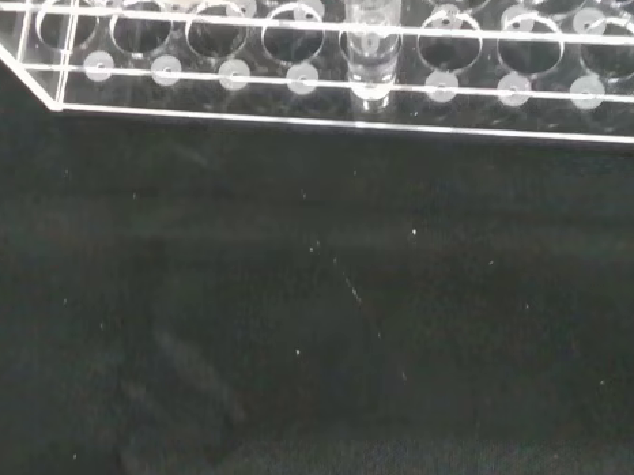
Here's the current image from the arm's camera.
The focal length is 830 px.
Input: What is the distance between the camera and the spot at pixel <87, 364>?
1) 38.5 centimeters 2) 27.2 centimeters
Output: 2)
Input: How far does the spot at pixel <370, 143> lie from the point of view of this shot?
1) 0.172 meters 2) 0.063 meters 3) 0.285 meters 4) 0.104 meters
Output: 3)
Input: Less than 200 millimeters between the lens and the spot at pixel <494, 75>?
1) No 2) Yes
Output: 1)
